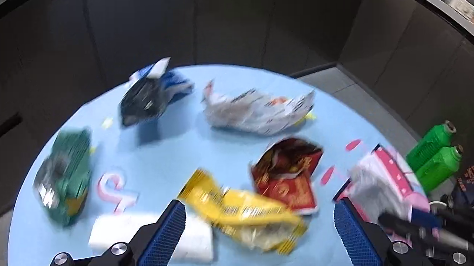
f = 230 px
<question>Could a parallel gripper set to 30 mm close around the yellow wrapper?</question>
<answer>Nope.</answer>
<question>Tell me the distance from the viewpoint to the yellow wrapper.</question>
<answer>181 mm.</answer>
